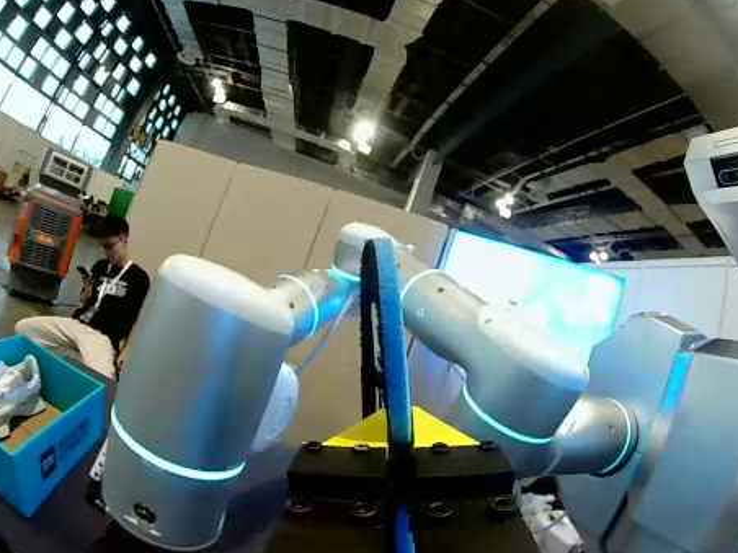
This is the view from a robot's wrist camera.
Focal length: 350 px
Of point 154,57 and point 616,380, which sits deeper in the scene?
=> point 154,57
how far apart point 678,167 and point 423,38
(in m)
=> 4.65 meters
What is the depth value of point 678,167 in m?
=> 3.77 meters
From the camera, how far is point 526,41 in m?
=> 3.43 meters
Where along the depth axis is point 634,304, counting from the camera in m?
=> 2.71 meters
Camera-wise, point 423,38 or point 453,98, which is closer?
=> point 423,38
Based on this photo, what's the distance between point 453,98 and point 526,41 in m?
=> 1.78 meters
